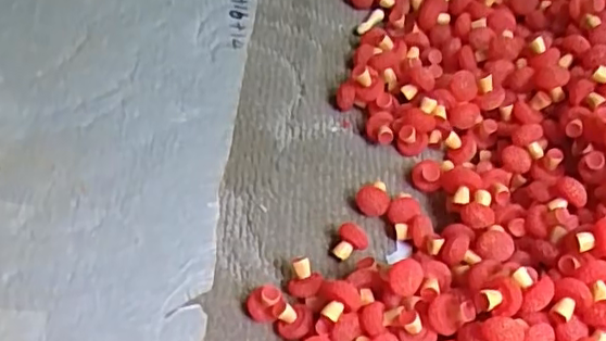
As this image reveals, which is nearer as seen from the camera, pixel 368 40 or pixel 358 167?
pixel 358 167

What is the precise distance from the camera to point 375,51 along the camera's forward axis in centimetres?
50.9

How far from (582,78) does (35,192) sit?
0.37 meters

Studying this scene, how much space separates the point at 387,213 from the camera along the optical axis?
433 millimetres

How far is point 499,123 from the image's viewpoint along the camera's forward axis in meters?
0.46

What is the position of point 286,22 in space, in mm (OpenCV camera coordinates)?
(-13, -122, 556)

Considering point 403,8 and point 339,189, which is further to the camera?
point 403,8

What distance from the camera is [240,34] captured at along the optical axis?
0.55 m

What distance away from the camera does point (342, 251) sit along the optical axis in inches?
16.49

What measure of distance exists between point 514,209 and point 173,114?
25.1 centimetres

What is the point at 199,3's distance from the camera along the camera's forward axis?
0.57m

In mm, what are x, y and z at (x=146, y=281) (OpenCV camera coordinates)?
(-96, 69, 416)

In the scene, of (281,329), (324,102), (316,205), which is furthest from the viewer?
(324,102)

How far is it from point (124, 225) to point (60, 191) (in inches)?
2.07

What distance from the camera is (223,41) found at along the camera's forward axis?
544mm

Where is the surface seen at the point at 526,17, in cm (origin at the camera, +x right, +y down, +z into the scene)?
(17.1, -11.7, 49.5)

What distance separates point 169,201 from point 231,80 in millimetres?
117

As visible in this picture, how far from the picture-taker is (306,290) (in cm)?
39.9

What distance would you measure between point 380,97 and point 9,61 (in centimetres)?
28.3

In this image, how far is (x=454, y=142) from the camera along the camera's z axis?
18.01 inches

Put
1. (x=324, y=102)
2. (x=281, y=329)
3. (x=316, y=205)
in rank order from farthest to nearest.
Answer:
(x=324, y=102) > (x=316, y=205) > (x=281, y=329)
